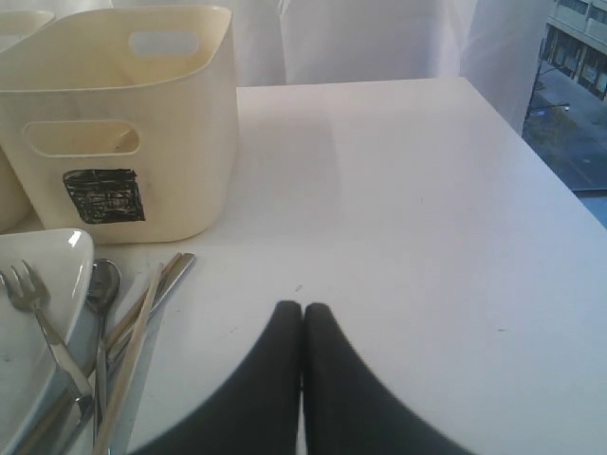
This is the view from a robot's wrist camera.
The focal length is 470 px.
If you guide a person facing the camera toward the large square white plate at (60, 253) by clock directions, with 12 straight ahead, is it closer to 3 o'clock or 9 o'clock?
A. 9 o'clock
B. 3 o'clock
B
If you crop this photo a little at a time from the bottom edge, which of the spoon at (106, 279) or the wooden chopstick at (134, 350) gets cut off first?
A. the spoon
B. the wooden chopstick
B
